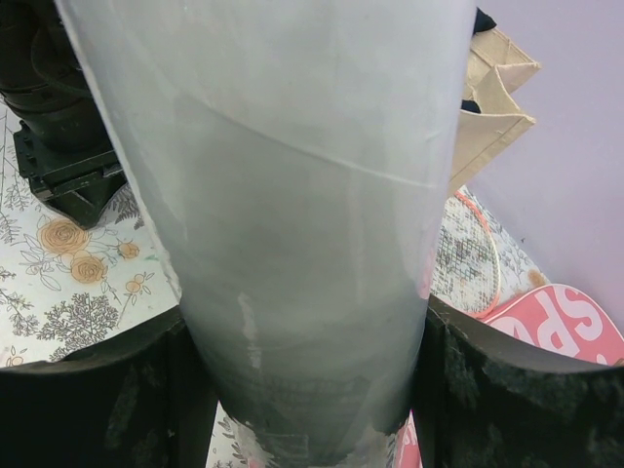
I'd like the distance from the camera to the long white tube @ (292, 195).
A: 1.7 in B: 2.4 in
B: 2.4 in
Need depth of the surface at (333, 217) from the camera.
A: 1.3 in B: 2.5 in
B: 2.5 in
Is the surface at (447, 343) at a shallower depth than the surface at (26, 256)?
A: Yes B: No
A: Yes
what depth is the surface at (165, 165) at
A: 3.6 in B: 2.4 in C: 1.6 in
B: 2.4 in
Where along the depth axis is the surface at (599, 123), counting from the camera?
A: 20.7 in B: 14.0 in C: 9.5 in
A: 20.7 in
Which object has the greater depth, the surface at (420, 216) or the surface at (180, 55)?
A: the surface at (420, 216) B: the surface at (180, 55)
A: the surface at (420, 216)
